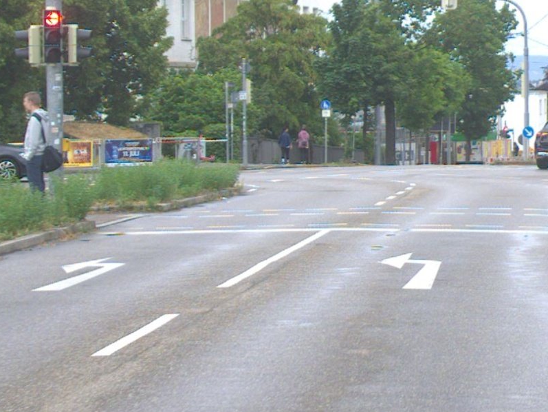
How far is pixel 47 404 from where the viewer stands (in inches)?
485

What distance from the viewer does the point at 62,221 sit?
97.5 ft

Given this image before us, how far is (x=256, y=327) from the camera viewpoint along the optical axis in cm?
1680

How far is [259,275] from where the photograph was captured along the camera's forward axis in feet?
72.0

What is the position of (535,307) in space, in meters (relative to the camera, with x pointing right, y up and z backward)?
(2.07, -0.80, -18.66)

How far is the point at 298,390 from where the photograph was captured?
13.2m

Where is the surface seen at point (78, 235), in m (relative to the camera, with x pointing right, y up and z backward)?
(-2.44, -0.37, -29.56)

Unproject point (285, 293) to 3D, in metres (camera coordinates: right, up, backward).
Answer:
(0.10, -0.72, -19.66)

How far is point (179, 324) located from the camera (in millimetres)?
16820

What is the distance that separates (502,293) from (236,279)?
2672mm

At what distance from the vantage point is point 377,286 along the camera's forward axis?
20681 mm

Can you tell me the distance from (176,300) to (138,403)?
6.75 meters

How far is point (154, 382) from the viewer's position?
43.8 feet

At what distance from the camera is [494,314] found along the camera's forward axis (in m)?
17.8
